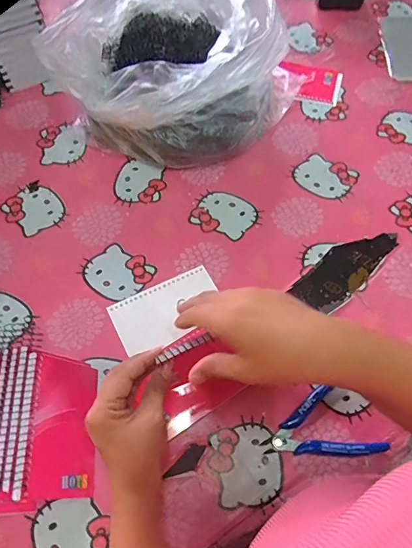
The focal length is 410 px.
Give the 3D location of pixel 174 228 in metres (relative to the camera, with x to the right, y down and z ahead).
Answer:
(-0.043, -0.059, 0.547)

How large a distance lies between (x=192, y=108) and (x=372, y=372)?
1.295 feet

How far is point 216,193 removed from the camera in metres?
0.57

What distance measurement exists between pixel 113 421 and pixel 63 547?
0.15 metres

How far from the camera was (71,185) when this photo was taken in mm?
583

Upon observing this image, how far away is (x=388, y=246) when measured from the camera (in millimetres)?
537

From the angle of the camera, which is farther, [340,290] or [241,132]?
[241,132]

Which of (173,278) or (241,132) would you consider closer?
(173,278)

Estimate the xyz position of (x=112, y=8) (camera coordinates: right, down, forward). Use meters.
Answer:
(-0.133, -0.371, 0.605)

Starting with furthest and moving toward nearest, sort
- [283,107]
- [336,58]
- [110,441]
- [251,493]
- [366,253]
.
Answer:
1. [336,58]
2. [283,107]
3. [366,253]
4. [251,493]
5. [110,441]

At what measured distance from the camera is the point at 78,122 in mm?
625

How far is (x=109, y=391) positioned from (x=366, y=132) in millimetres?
540

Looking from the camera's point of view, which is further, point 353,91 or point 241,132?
point 353,91

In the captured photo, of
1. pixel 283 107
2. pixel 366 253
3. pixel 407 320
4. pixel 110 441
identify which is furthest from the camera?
pixel 283 107

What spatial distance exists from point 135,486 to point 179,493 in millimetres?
95

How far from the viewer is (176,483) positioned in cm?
38.3

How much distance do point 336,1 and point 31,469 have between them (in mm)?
877

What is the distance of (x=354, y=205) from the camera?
1.867ft

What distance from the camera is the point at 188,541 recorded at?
0.36 metres

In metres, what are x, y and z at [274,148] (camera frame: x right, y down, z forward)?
(0.100, -0.182, 0.621)

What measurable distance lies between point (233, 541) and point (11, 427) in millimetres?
232

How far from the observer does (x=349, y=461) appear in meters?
0.40

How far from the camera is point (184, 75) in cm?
49.8
